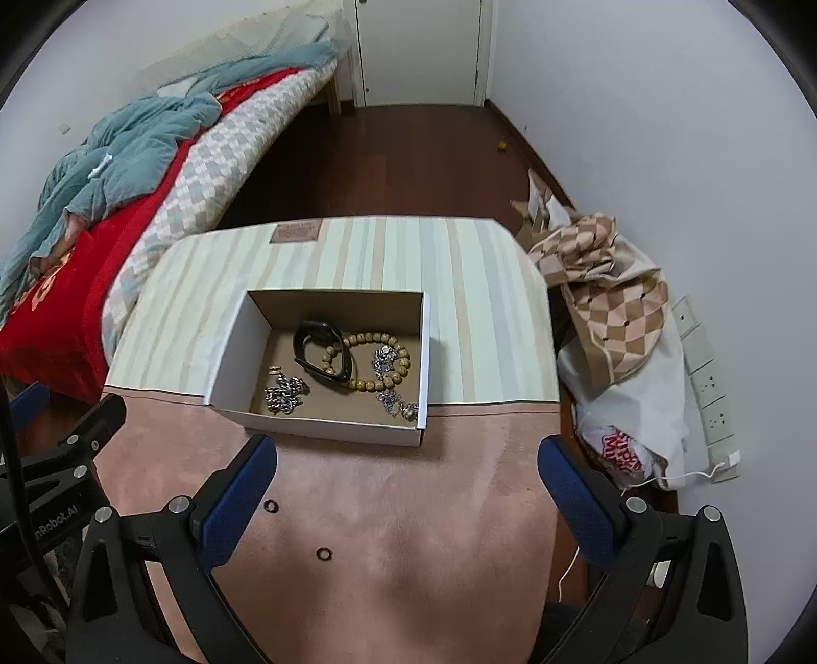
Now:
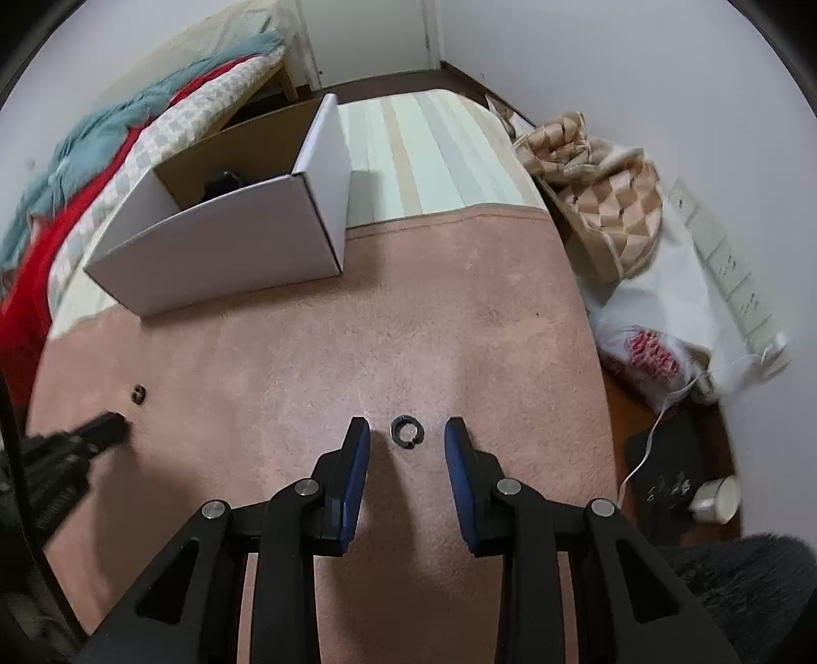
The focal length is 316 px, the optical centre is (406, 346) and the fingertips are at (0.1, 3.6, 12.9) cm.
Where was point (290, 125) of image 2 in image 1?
[389, 304]
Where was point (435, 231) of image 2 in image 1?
[482, 421]
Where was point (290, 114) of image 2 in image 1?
[391, 296]
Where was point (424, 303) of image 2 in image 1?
[469, 476]
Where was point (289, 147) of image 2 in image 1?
[382, 316]
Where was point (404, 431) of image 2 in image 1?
[449, 549]
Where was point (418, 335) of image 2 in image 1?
[463, 496]
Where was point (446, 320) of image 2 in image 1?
[479, 488]
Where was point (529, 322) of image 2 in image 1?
[523, 493]
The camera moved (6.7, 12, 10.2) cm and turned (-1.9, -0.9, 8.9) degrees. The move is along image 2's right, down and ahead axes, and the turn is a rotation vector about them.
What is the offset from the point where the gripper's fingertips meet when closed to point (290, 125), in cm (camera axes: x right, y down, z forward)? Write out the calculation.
Same point in image 1: (389, 304)
Lens distortion: too large to triangulate
Estimated depth ≈ 18.1 cm
Right of the camera ≈ -8.7 cm
Down from the camera ≈ -16.6 cm
From the fingertips = (right, down, depth) − fingertips = (-8.7, -16.6, 18.1) − (0.1, 3.6, 12.9) = (-8.8, -20.2, 5.2) cm
If I closed now, would that point be between the fingertips? no
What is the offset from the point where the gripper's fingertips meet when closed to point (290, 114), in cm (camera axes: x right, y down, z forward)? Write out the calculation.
Same point in image 1: (391, 296)
Lens distortion: too large to triangulate
Estimated depth ≈ 17.3 cm
Right of the camera ≈ -8.6 cm
Down from the camera ≈ -17.1 cm
From the fingertips = (right, down, depth) − fingertips = (-8.6, -17.1, 17.3) − (0.1, 3.6, 12.9) = (-8.7, -20.7, 4.4) cm
If I closed now, would that point be between the fingertips? no
